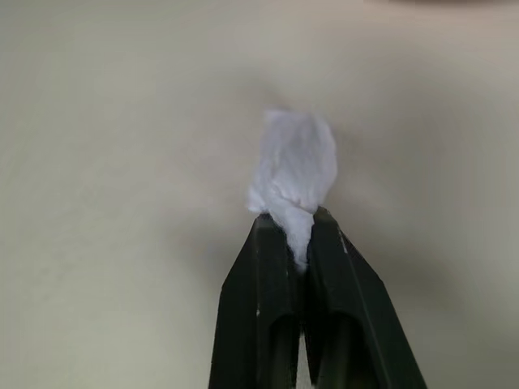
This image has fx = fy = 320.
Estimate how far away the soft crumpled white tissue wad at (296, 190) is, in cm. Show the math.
True span ≈ 2.1 cm
Opposite edges: (252, 181), (325, 197)
Span in the image = √((325 − 252)² + (197 − 181)²) = 75 px
Depth = focal length × true span ÷ span in the image = 320 × 2.1 ÷ 75 = 9.0 cm
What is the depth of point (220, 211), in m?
0.10
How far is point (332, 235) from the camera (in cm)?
7.1
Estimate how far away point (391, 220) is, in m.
0.09
